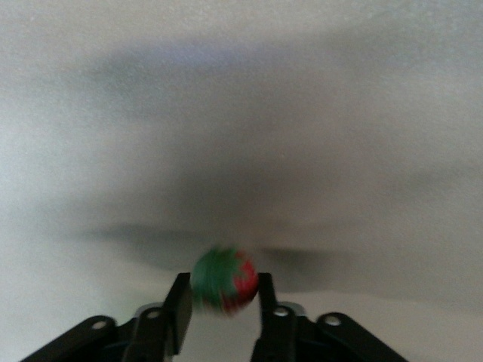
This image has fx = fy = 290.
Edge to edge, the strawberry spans 3.4 cm.
